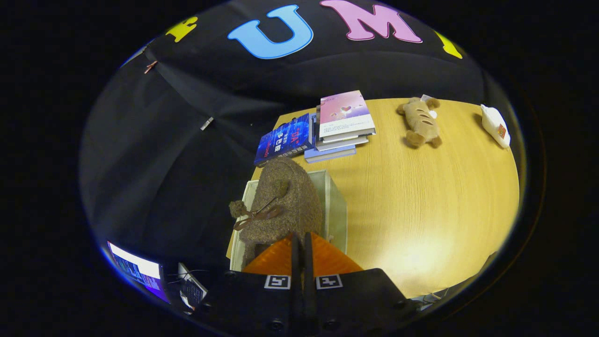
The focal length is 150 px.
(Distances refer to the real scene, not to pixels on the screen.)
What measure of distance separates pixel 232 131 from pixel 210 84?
0.41m

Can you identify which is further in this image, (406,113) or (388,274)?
(406,113)

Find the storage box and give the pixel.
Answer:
[337,210]

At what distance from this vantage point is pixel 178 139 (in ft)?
2.16

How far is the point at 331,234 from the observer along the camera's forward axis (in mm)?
211

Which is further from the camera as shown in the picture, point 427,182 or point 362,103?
point 362,103

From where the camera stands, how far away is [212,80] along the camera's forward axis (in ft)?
1.94

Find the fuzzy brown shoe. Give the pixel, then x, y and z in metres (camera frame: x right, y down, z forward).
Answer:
(285,201), at (-0.020, 0.033, 0.159)

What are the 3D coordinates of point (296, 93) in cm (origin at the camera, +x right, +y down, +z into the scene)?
(-3.5, -46.5, 67.6)

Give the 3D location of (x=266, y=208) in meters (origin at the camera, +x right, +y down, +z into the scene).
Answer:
(-0.040, 0.042, 0.159)

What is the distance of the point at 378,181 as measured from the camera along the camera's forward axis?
37.5cm

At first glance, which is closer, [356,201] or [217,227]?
[356,201]

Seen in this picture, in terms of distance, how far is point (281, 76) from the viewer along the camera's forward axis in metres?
0.57

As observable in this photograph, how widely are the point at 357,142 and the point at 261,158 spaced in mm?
350

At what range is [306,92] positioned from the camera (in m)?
0.66

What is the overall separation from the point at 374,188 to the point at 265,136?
512mm

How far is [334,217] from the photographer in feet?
0.80

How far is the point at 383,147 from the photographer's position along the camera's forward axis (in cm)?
41.9

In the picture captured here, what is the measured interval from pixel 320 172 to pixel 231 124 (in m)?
0.88
